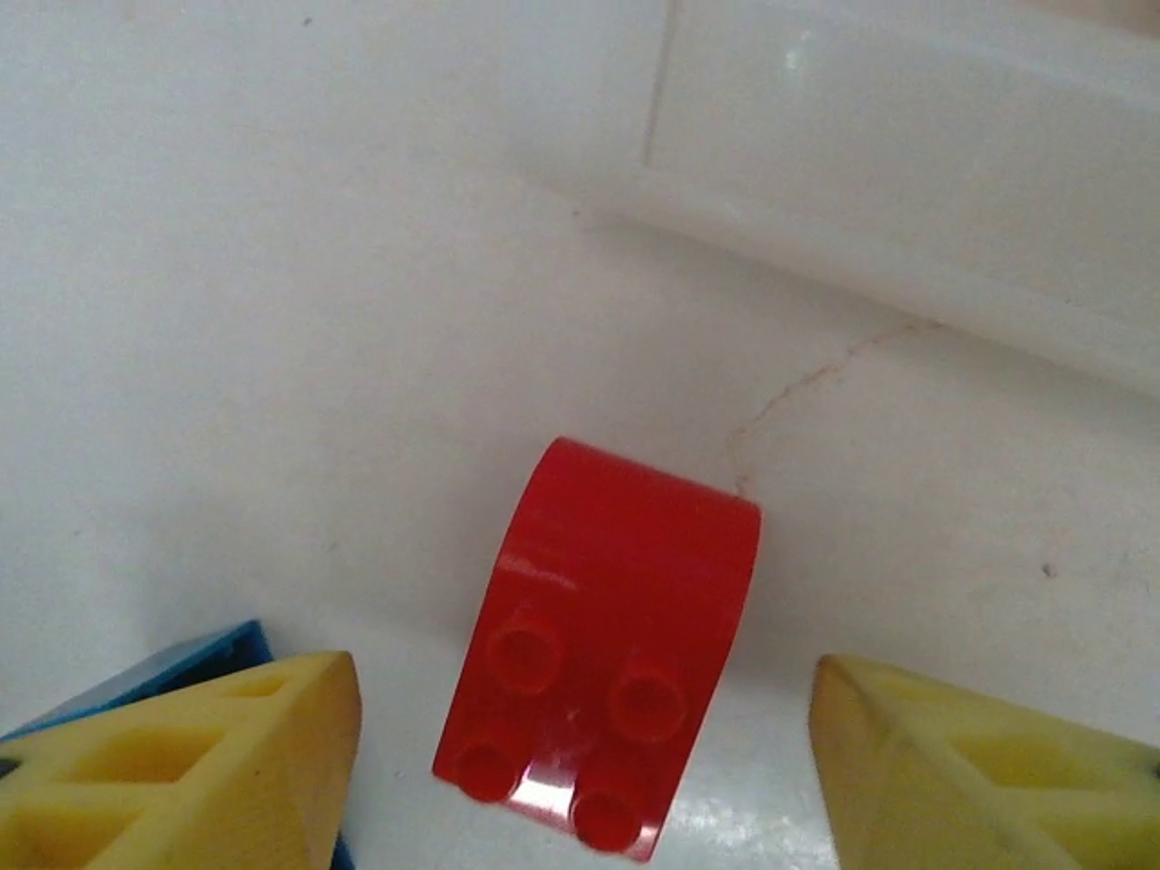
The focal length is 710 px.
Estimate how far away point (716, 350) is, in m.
0.102
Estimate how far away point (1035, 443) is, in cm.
9.6
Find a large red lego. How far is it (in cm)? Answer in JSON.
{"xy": [613, 602], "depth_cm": 9.0}
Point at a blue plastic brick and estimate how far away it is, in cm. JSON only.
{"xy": [231, 651], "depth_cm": 11.4}
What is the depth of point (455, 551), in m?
0.113
